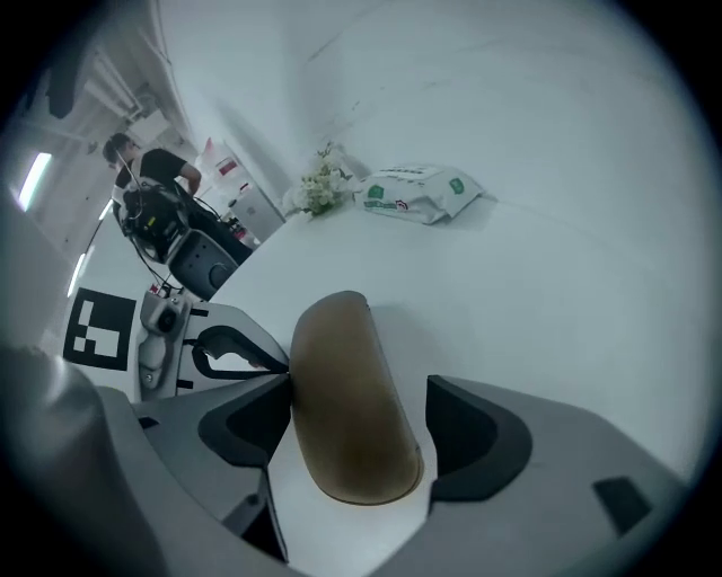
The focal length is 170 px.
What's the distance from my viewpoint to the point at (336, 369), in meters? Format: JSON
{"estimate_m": 0.087}
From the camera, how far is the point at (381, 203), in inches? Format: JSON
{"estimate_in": 9.7}
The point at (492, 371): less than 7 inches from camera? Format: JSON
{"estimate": true}
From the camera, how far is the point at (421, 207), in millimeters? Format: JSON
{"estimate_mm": 203}
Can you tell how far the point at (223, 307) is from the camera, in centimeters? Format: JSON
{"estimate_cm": 13.6}
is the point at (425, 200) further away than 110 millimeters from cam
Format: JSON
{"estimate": true}
